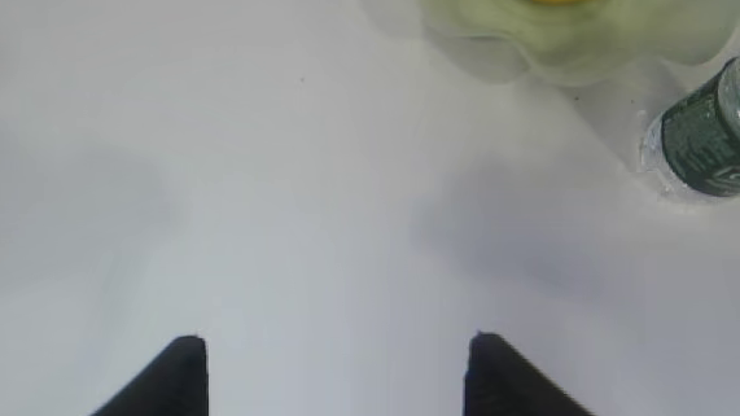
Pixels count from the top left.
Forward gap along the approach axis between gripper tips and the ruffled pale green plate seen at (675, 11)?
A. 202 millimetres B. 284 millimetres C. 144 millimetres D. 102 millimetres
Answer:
B
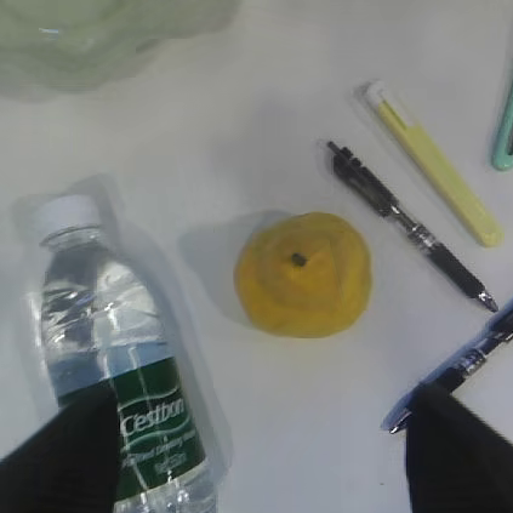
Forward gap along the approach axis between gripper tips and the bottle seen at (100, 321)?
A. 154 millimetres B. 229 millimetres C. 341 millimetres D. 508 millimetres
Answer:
A
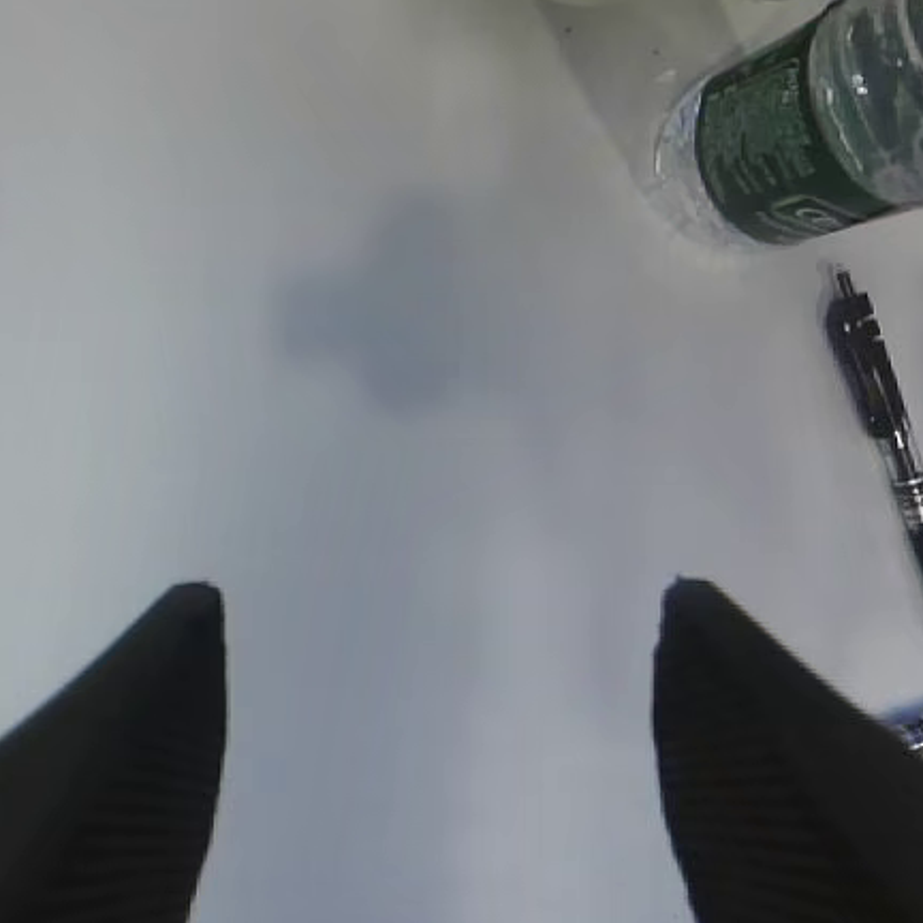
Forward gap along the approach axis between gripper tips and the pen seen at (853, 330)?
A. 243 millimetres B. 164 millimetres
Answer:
A
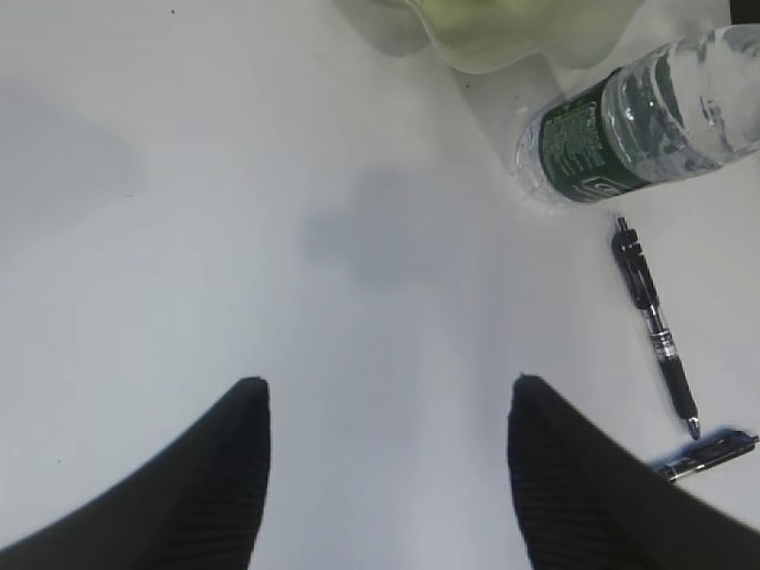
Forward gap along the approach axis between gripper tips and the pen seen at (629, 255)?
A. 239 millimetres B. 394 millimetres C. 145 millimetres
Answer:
A
